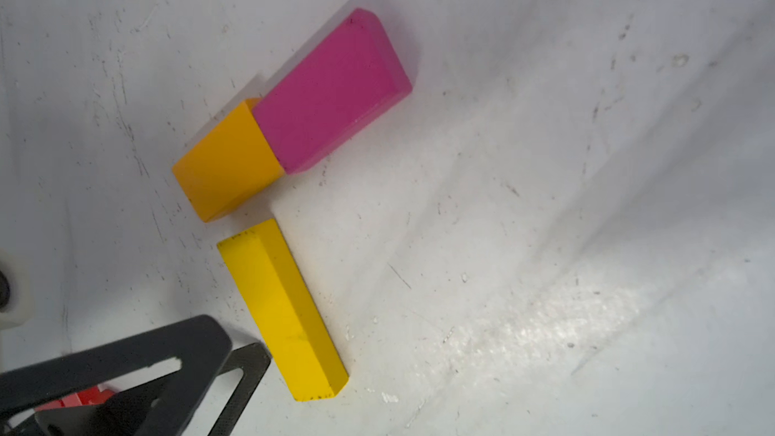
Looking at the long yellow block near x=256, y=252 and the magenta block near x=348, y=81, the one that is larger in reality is the long yellow block.
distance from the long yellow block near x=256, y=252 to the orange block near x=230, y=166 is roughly 0.038 m
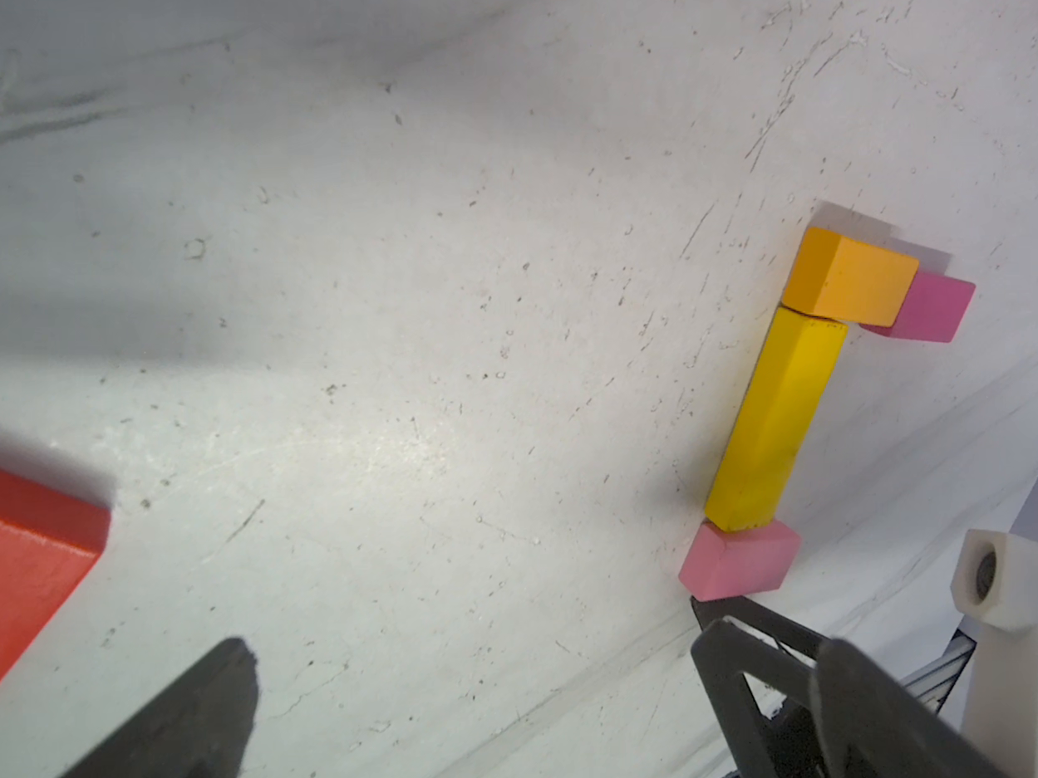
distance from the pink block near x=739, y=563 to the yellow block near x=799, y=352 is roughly 0.095 m
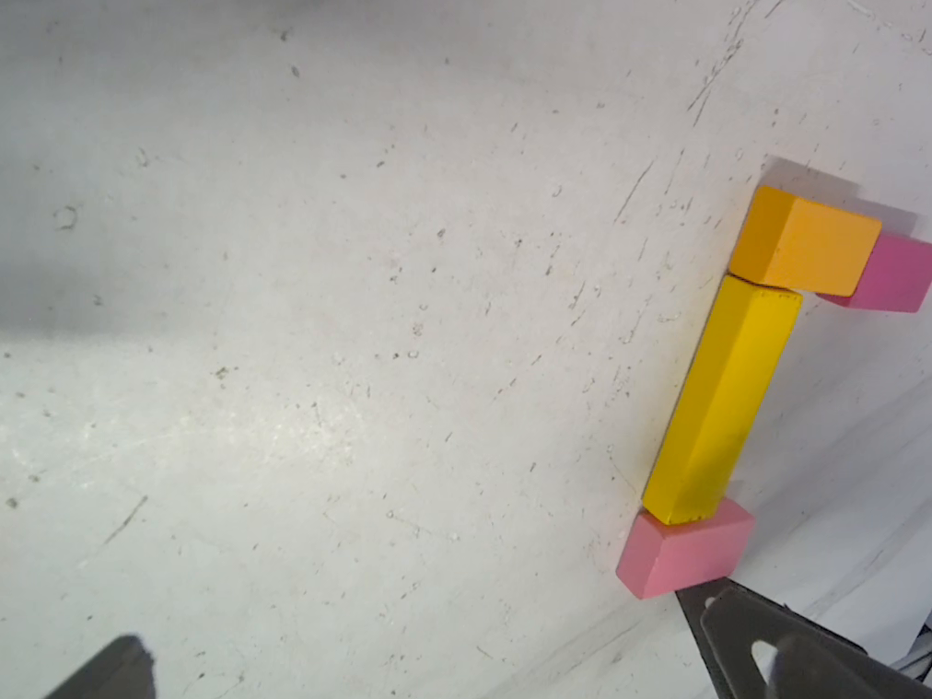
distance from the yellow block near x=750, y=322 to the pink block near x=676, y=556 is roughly 0.094 m
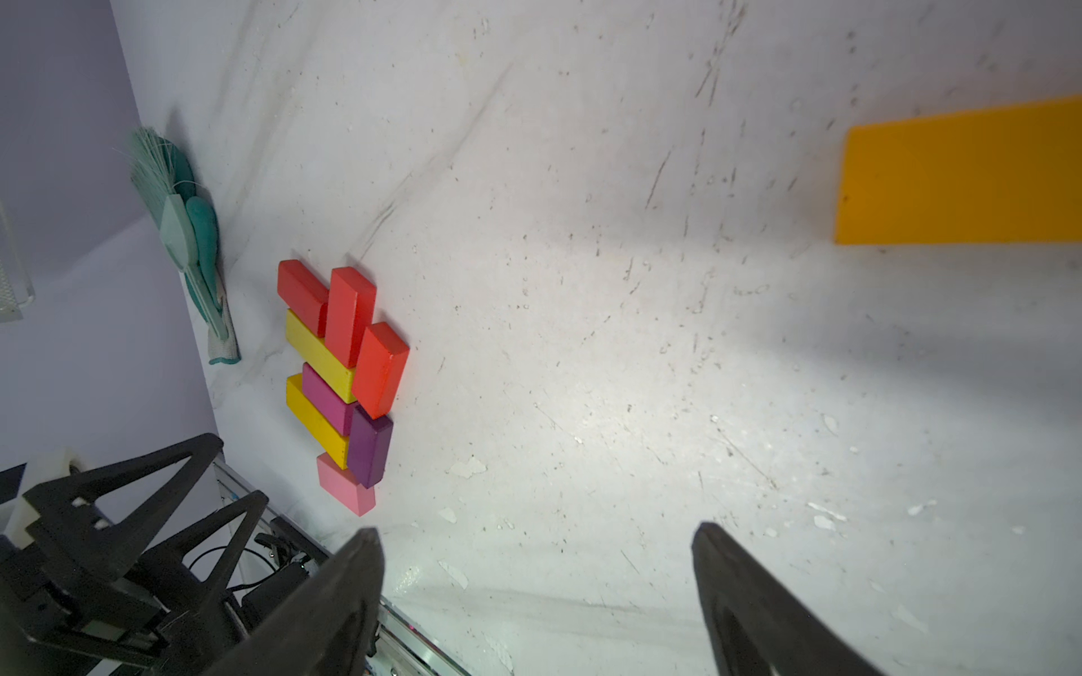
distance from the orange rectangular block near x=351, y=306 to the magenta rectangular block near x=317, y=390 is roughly 0.097 m
